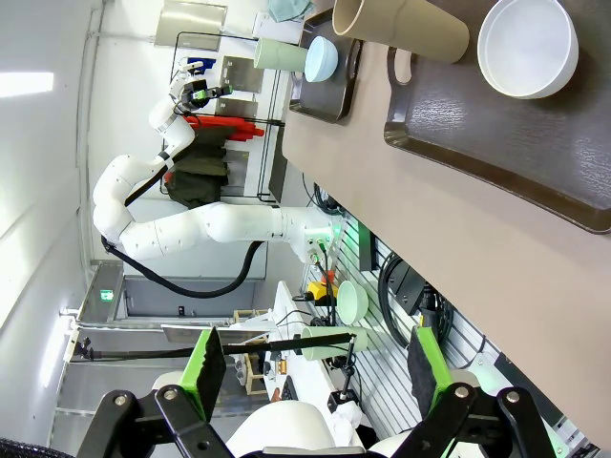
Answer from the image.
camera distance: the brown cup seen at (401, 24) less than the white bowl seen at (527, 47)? no
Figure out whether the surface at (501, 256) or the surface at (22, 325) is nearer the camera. the surface at (501, 256)
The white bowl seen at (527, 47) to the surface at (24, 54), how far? about 3.0 metres
